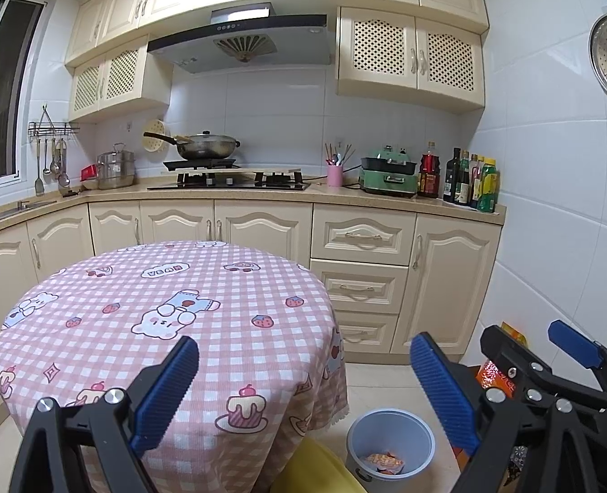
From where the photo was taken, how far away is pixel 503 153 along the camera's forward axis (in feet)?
3.058

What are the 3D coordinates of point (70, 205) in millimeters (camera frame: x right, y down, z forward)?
(-1179, -230, 1035)

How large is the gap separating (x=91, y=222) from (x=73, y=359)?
4.426ft

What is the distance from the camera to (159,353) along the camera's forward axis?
25.5 centimetres

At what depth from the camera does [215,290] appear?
414 mm

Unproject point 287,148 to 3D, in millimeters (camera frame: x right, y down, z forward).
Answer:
(-94, -562, 1524)

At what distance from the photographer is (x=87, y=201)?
3.777 ft

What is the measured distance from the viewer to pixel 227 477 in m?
0.218

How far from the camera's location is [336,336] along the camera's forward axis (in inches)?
16.01

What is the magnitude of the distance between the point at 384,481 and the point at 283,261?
588 mm

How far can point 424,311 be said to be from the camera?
111.9cm

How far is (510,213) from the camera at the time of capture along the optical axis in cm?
90.2

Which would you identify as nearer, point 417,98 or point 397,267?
point 397,267

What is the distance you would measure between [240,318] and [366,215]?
0.790m

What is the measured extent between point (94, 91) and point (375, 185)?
1853 millimetres

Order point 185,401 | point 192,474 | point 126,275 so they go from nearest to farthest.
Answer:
point 192,474 → point 185,401 → point 126,275

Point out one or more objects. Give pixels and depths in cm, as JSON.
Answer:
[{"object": "pink checked cloth", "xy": [165, 301], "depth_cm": 36.7}, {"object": "grey-blue trash bin", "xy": [359, 467], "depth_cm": 50.6}]

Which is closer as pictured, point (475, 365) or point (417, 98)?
point (475, 365)
